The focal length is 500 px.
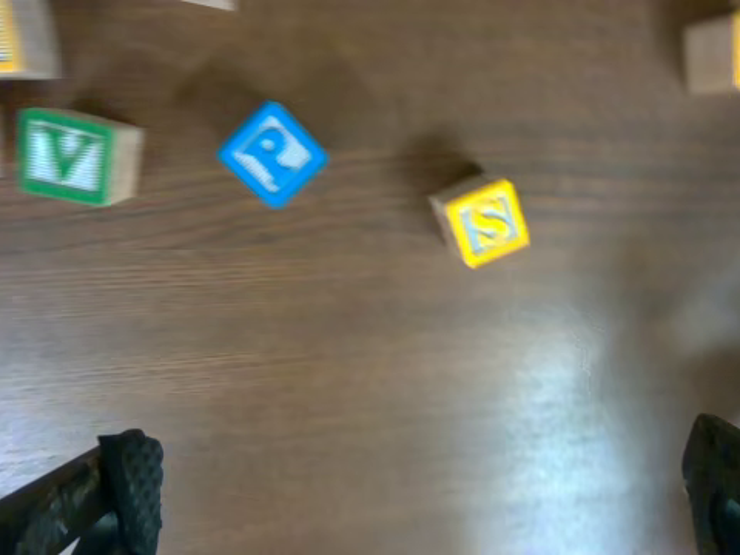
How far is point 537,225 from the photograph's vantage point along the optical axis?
9.78 inches

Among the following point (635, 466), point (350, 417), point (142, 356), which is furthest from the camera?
point (635, 466)

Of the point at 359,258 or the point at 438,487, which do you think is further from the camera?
the point at 438,487

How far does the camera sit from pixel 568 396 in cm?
28.0

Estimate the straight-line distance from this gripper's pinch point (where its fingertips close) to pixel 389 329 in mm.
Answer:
162

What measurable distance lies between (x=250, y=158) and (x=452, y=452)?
0.194 meters

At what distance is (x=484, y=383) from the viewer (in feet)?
0.892

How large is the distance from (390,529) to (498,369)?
11.7cm

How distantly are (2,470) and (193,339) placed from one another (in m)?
0.116

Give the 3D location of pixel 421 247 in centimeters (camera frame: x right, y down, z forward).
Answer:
(2.6, -1.5, 24.6)

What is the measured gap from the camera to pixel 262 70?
217 millimetres

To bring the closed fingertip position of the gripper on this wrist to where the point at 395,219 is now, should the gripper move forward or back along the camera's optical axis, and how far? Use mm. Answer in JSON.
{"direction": "forward", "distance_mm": 146}

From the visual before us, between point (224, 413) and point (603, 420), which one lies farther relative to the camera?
point (603, 420)

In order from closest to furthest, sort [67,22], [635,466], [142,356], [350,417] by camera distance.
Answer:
1. [67,22]
2. [142,356]
3. [350,417]
4. [635,466]

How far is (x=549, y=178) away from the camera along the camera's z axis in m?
0.242

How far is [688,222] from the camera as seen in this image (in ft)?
0.840

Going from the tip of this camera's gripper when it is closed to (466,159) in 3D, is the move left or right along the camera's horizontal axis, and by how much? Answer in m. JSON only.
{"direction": "right", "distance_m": 0.040}

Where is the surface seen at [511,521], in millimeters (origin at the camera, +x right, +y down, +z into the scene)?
(88, 151, 303)

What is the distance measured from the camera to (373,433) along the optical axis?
274 millimetres

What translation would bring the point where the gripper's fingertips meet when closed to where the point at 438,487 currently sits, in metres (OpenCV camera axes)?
(0.034, 0.089, 0.195)

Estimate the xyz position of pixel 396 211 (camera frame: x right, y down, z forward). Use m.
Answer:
(0.013, -0.031, 0.240)

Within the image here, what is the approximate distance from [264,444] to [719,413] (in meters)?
0.276

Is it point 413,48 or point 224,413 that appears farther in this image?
point 224,413

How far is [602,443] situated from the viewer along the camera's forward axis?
0.959 feet

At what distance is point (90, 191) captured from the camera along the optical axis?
0.196m

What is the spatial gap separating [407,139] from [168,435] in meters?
0.190

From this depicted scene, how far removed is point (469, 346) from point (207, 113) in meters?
0.169
